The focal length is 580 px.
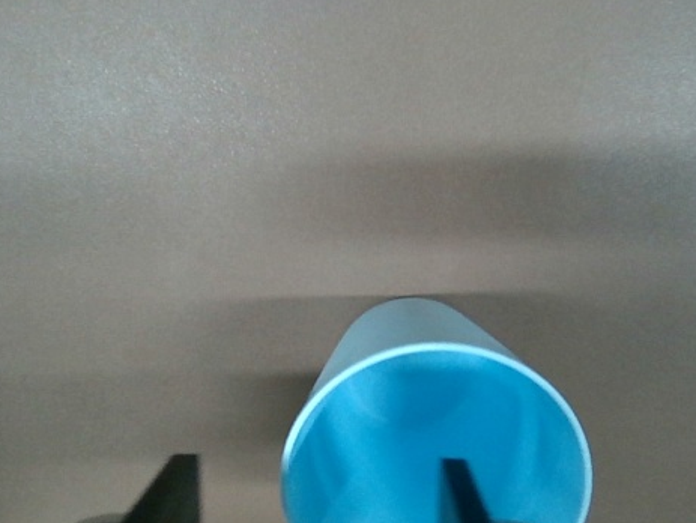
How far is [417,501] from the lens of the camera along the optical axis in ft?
0.619

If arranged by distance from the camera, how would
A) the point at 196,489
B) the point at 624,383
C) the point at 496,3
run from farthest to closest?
the point at 624,383
the point at 496,3
the point at 196,489

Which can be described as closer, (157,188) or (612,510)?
(157,188)

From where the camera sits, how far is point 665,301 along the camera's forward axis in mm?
215

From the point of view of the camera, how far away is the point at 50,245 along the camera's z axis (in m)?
0.217

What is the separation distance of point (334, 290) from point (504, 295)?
6.3 centimetres

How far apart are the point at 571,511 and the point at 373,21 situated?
161 millimetres

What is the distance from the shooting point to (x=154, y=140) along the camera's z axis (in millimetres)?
209

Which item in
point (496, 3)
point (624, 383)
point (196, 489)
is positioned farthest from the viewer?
point (624, 383)

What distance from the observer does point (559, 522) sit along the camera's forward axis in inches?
5.70

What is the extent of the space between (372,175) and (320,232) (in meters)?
0.028

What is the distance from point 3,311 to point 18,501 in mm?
82

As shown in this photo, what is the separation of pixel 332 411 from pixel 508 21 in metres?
0.150

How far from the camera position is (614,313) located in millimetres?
217

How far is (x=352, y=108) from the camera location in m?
0.205

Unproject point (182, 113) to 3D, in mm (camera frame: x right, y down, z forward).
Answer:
(-58, -52, 206)

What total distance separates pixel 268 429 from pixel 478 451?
0.272 ft

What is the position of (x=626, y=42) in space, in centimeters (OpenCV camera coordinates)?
(9.5, -7.4, 19.8)

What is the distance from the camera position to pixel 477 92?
0.203 metres

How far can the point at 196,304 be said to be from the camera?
0.722 feet

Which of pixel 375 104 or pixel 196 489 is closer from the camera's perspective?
pixel 196 489

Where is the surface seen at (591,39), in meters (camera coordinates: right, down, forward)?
(0.083, -0.075, 0.198)

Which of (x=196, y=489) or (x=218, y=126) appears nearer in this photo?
(x=196, y=489)
